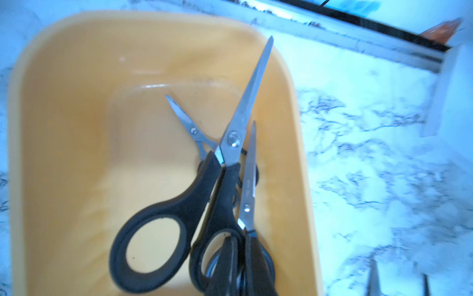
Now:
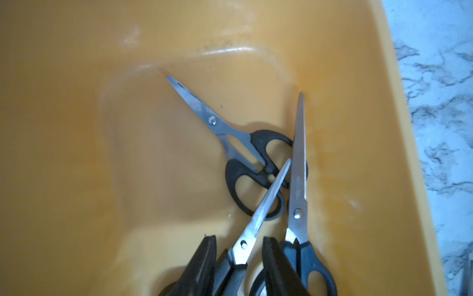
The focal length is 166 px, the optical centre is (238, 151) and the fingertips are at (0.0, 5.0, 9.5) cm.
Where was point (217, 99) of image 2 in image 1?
[198, 116]
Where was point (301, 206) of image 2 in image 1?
[249, 202]
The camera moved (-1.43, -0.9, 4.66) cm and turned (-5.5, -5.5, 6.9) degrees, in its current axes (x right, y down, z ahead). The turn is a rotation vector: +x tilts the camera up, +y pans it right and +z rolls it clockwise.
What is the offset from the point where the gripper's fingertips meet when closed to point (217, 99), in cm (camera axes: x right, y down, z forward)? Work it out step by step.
In image 1: (198, 116)
Lens distortion: small
With the camera's turn undone = (198, 116) rotated by (5.5, 5.5, -6.9) degrees = (209, 104)
Disparity in x = 209 - 217 = -8 px, too small to triangulate
Depth: about 12.4 cm
Right of the camera: about -1.6 cm
Down from the camera: about -3.6 cm
From the fingertips = (right, down, depth) - fingertips = (-1.6, -3.6, 12.4) - (0.0, 5.0, 9.5) = (-1.6, -8.6, 2.9) cm
Would closing now pinch that exact spot? no
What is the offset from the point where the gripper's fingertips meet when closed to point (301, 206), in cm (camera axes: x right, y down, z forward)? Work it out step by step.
In image 1: (249, 202)
Lens distortion: small
With the camera's turn undone = (249, 202) rotated by (5.5, 5.5, -6.9) degrees = (270, 183)
Disparity in x = 270 - 301 = -31 px
Pixels from centre = 270 - 238 = 32 px
Depth = (focal length * move right - pixels from centre * move ahead) / disparity = (166 * (-1.43) - 32 * 4.66) / (-31) = (-237.38 - 149.12) / (-31) = -386.5 / (-31) = 12.5 cm
Right of the camera: about 4.7 cm
Down from the camera: about 3.9 cm
From the fingertips = (right, down, depth) - fingertips = (4.7, 3.9, 12.5) - (0.0, 5.0, 9.5) = (4.7, -1.1, 3.0) cm
Would closing now pinch that exact spot? no
